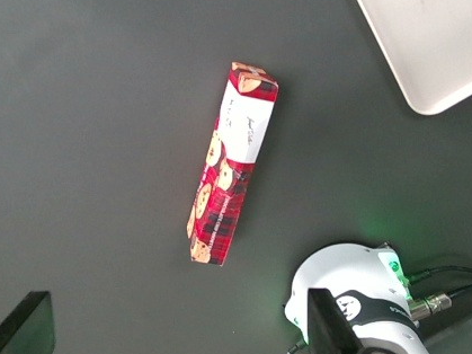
How much approach distance remains between the fingertips and the box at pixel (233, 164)?
Options: 13.0 inches | 27.3 inches
=> 13.0 inches
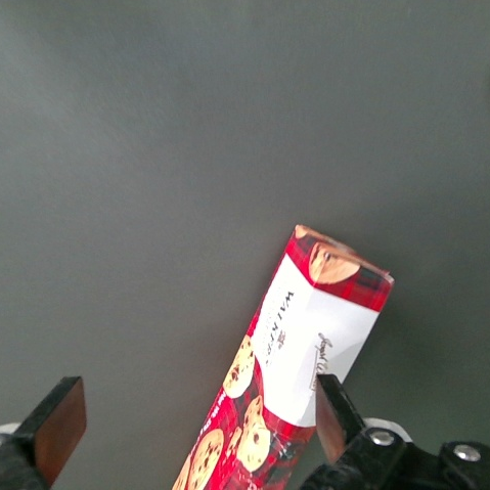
How much approach distance remains between the fingertips and the red cookie box at pixel (290, 388)?
Options: 0.7 inches | 1.7 inches | 1.1 inches | 0.5 inches
=> 1.7 inches
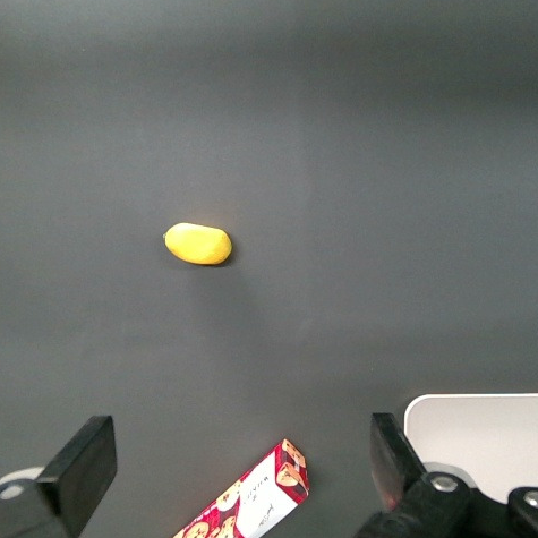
How much approach distance remains between the fingertips and the box at pixel (253, 504)?
Options: 5.5 inches | 13.1 inches | 8.5 inches
=> 13.1 inches
